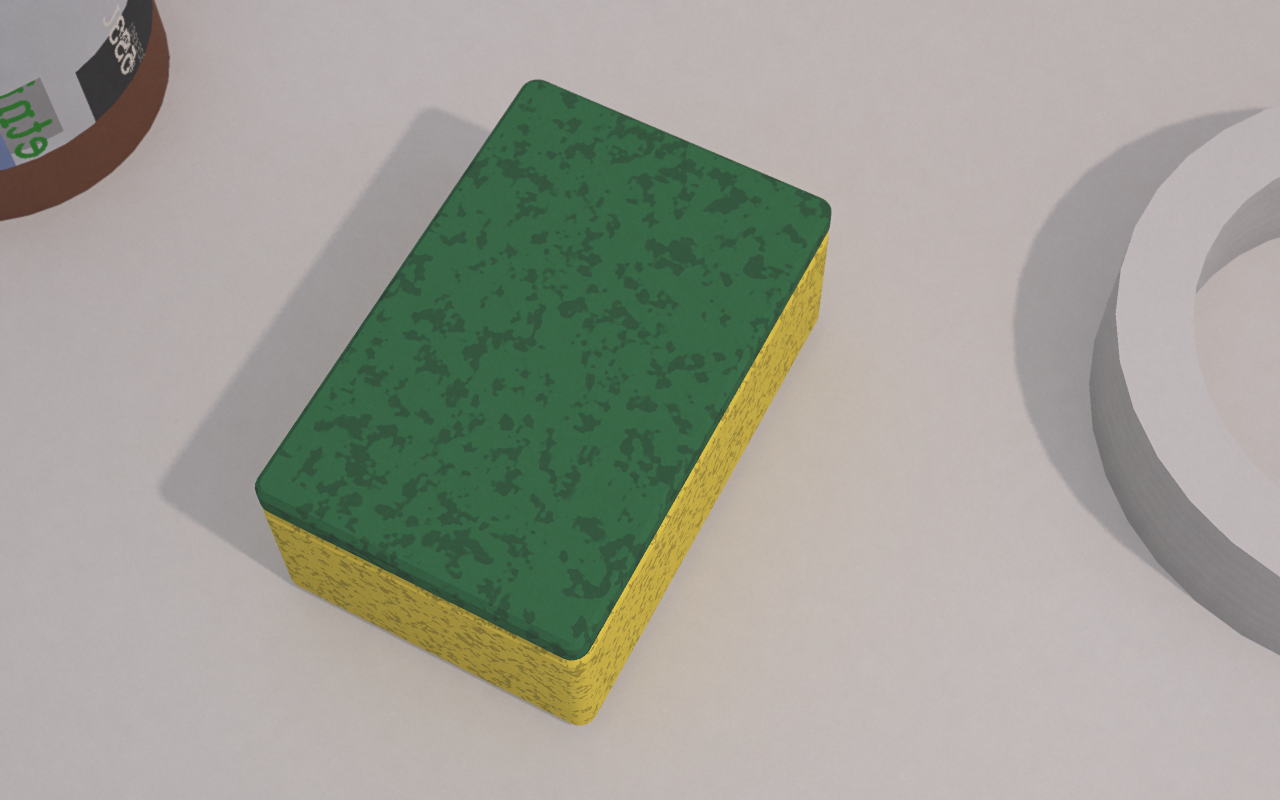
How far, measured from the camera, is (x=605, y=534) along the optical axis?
0.305 m

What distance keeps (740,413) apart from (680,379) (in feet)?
0.061

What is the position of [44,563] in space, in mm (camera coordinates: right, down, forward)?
(-99, 27, 343)

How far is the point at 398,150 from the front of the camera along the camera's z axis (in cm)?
38.1

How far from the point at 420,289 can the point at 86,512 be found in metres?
0.072

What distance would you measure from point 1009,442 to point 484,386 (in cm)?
9.4

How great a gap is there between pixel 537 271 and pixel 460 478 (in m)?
0.038

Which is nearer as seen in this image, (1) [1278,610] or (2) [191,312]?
(1) [1278,610]

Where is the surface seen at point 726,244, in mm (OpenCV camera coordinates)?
(14, -25, 328)

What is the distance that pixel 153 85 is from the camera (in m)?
0.380

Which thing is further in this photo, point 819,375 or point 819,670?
point 819,375

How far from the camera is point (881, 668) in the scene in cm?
33.2

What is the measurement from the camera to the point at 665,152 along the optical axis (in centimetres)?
33.7

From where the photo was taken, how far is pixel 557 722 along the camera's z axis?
32.9 centimetres

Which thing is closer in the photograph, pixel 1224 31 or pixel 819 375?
pixel 819 375

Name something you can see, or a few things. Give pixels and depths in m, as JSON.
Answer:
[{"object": "sponge", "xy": [550, 397], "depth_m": 0.316}]

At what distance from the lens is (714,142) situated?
1.250 ft

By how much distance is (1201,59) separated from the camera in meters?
0.388
